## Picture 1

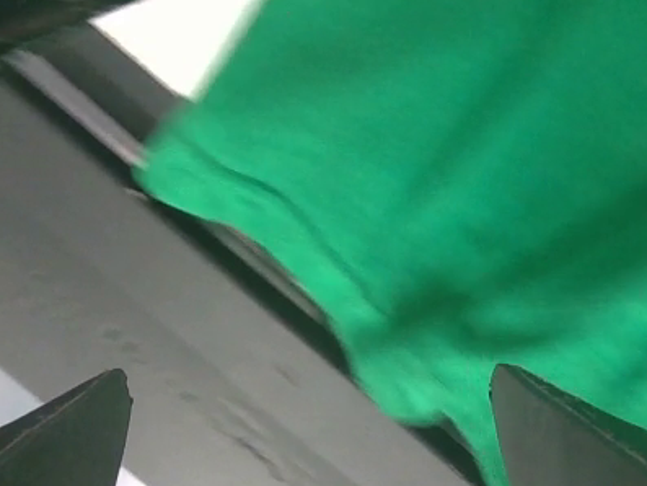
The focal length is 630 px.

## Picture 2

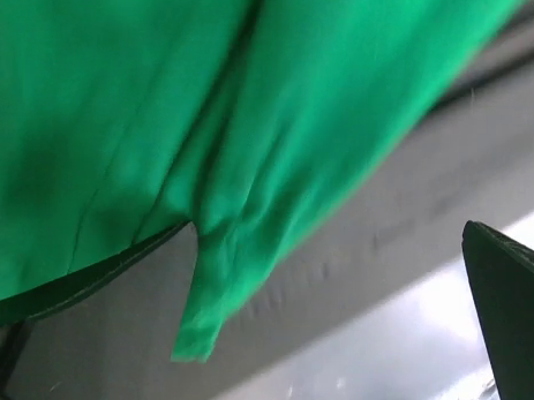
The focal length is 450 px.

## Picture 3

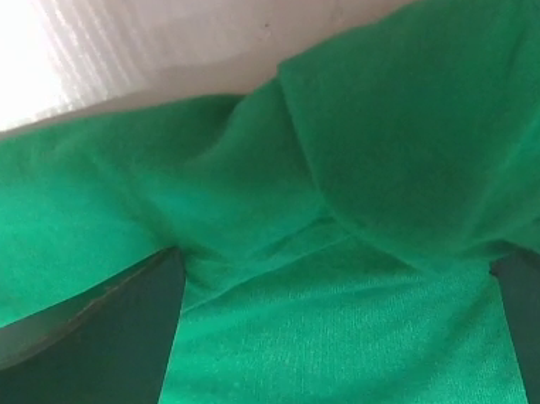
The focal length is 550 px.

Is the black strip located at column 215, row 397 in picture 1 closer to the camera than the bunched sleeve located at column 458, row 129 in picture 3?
no
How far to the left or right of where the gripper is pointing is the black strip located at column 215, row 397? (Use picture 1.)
3.8 cm left
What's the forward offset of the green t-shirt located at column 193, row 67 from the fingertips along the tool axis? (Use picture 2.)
1.4 cm
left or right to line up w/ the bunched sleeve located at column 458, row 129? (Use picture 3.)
right
